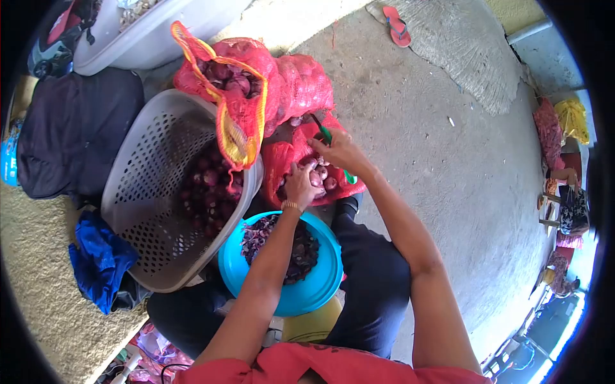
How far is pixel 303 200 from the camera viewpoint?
1.553ft

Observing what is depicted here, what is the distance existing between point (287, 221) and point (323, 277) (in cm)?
33.6

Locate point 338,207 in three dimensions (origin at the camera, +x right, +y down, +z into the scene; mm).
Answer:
(135, 53, 701)

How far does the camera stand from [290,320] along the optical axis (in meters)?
0.629

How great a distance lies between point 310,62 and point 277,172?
0.374 metres

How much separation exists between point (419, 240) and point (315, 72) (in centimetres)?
53.5

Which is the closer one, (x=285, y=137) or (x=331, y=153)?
(x=331, y=153)

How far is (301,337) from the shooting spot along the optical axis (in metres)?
0.471

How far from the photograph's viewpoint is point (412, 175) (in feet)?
2.371

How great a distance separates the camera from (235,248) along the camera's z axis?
63.2 cm

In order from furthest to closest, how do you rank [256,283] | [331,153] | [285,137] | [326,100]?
1. [285,137]
2. [326,100]
3. [331,153]
4. [256,283]

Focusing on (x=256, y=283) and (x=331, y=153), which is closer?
(x=256, y=283)

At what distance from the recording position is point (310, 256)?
2.361 feet

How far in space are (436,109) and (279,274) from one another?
92.9cm

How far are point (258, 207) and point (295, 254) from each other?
0.221 meters

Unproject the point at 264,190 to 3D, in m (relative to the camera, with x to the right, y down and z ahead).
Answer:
(-0.129, -0.006, 0.701)

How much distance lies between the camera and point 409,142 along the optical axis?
2.328ft

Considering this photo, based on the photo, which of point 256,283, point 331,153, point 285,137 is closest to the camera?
point 256,283

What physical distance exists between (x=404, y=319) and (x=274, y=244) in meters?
0.282

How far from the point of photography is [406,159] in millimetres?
718

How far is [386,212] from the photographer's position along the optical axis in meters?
0.310

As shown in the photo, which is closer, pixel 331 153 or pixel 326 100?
pixel 331 153

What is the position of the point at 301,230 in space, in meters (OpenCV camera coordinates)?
(0.005, 0.141, 0.719)
